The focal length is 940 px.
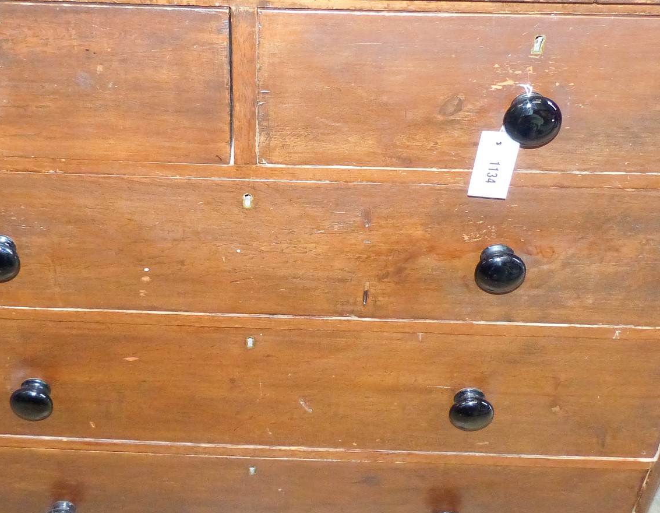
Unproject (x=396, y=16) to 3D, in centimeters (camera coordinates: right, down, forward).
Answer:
(7, -24, 95)

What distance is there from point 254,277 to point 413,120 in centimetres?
30

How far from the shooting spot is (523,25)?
3.15ft

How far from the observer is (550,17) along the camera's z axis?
3.14 feet

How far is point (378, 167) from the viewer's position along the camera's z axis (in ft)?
3.53

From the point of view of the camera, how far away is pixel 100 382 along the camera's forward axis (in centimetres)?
132

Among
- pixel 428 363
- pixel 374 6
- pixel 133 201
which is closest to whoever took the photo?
pixel 374 6

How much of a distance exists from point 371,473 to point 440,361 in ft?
0.85

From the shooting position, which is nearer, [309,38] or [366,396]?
[309,38]

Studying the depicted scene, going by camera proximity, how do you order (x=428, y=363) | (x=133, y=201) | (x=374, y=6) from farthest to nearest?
(x=428, y=363), (x=133, y=201), (x=374, y=6)

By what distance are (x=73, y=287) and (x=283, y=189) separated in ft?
1.04

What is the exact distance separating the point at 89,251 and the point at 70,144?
0.54 ft

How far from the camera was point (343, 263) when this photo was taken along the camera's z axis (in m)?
1.18

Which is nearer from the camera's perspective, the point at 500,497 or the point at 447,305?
the point at 447,305

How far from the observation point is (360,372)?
1.31 meters

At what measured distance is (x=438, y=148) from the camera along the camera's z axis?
41.6 inches

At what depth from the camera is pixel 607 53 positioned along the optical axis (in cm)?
99

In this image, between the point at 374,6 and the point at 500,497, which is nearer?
the point at 374,6

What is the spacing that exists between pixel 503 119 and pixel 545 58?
80 mm

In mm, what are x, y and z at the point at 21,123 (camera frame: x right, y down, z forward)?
(-342, -147, 1019)

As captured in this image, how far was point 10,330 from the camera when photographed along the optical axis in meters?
1.25

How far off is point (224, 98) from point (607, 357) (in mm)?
638

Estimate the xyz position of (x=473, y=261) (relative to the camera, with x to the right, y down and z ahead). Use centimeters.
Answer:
(17, 1, 118)
